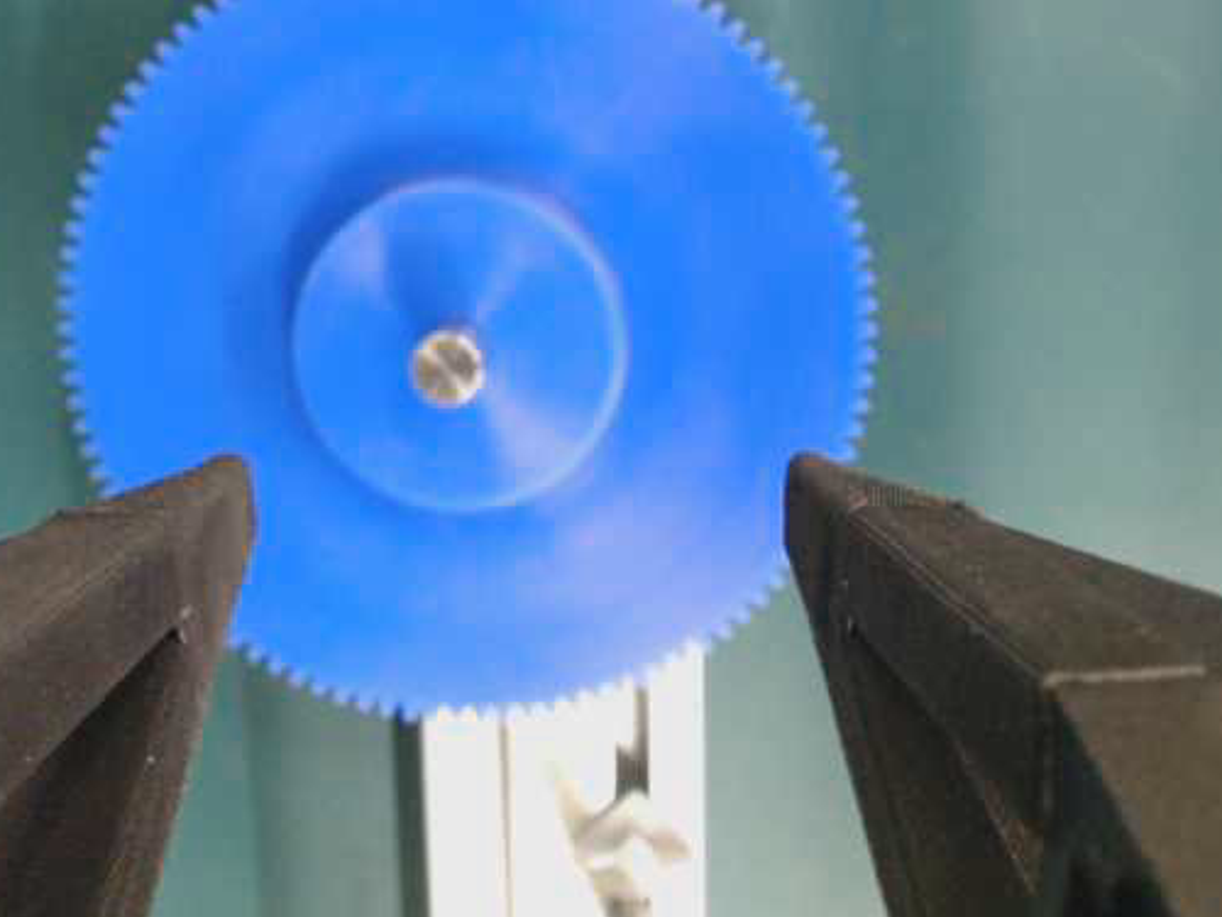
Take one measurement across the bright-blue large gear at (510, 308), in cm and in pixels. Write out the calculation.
Real size ≈ 15.0 cm
Endpoints: (66, 355), (865, 271)
Apparent size = √((865 - 66)² + (355 - 271)²) = 803 px
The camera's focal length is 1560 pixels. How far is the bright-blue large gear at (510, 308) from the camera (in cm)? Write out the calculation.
Depth = focal length × real size / apparent size = 1560 × 15.0 / 803 = 29.1 cm
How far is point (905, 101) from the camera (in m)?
0.328
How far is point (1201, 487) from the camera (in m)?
0.343
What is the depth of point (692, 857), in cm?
33.4
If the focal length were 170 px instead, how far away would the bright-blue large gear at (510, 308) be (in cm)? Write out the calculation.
Depth = focal length × real size / apparent size = 170 × 15.0 / 803 = 3.2 cm
